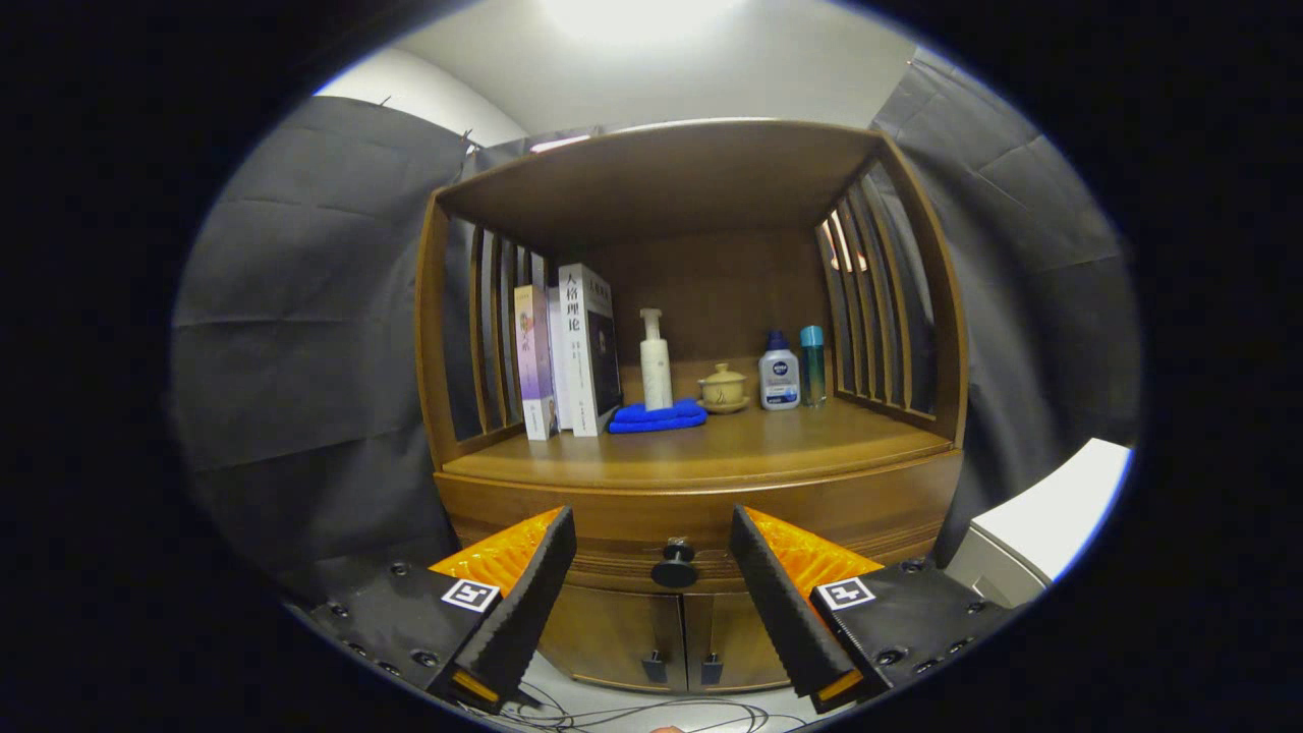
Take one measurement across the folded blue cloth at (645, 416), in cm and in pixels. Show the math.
Actual span ≈ 13.0 cm
Opposite edges: (612, 420), (706, 411)
Apparent span = sqrt((706 - 612)^2 + (420 - 411)^2) = 94 px
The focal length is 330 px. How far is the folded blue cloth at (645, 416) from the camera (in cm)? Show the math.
Depth = focal length * actual span / apparent span = 330 * 13.0 / 94 = 45.6 cm
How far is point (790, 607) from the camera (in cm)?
6.6
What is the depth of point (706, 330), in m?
0.595
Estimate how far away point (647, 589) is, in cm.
25.1
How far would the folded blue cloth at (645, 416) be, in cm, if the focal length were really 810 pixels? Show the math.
Depth = focal length * actual span / apparent span = 810 * 13.0 / 94 = 112.0 cm
